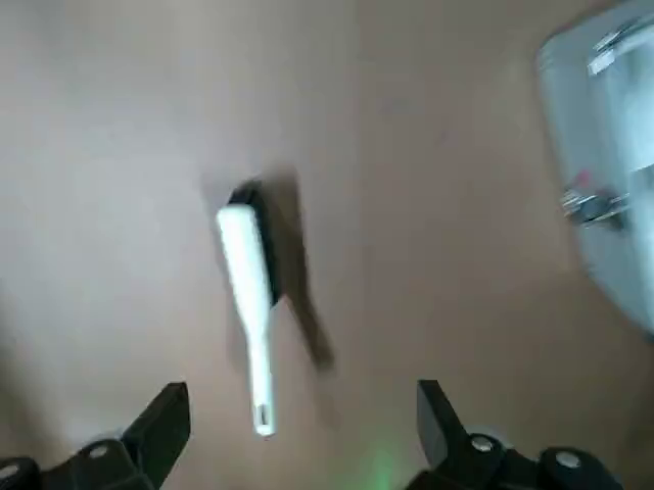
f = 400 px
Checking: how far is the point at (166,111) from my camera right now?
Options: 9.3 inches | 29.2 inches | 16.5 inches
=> 16.5 inches
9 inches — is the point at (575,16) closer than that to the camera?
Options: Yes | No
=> No
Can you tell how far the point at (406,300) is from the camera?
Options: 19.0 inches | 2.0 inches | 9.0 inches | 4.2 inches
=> 19.0 inches
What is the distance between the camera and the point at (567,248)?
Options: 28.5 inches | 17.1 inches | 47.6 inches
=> 17.1 inches
